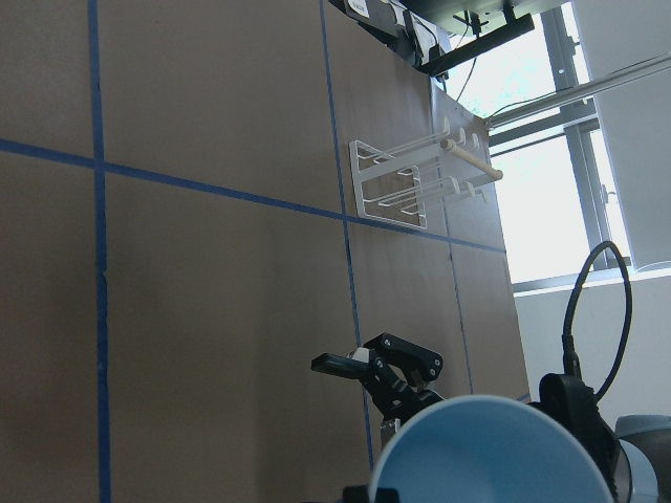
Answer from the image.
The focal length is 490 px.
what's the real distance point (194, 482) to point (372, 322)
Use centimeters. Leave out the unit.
38.1
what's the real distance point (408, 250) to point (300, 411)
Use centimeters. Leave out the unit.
41.7
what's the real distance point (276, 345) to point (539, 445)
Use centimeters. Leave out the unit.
40.7
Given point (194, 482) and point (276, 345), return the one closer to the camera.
point (194, 482)
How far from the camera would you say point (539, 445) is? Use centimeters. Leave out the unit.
22.9
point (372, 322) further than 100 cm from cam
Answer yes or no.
No.
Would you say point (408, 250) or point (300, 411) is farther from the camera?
point (408, 250)
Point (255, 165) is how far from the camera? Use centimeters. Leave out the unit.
62.8
